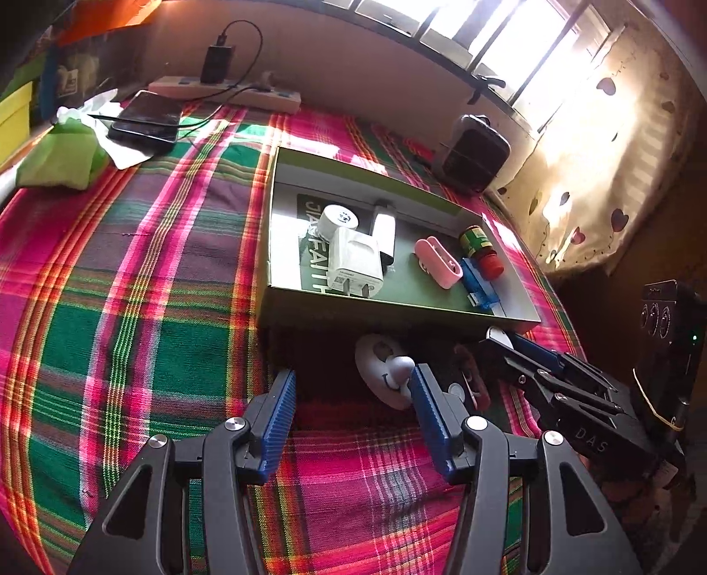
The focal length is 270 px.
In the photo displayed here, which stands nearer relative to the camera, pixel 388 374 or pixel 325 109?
pixel 388 374

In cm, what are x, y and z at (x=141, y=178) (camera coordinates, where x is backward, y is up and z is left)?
(-15.8, 10.1, 17.5)

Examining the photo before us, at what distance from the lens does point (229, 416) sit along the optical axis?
107 mm

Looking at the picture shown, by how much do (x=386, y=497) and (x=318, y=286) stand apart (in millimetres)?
128

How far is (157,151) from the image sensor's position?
17.8 cm

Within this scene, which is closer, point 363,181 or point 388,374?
point 388,374

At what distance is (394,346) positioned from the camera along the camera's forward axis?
0.478 feet

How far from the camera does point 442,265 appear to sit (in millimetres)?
220

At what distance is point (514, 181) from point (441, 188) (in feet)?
1.164

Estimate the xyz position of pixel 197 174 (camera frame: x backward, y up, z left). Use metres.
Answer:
(-0.183, 0.105, 0.130)

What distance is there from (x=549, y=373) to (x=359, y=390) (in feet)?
0.367

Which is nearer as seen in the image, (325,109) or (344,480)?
(344,480)

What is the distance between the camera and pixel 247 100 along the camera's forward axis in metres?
0.306

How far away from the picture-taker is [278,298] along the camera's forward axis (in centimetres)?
11.7

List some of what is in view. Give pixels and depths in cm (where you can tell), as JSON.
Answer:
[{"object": "phone", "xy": [146, 117]}, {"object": "white charger", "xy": [356, 261], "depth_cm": 16.6}, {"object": "power strip", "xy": [226, 91], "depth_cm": 28.2}, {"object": "box", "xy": [376, 319], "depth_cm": 14.5}, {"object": "pink clip", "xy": [438, 261], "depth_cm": 22.3}, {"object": "white smiley-face gadget", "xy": [385, 367], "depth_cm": 13.2}]

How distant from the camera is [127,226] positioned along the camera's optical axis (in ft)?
0.431

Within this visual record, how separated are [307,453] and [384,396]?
0.047 meters

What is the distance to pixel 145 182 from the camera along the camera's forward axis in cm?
15.8
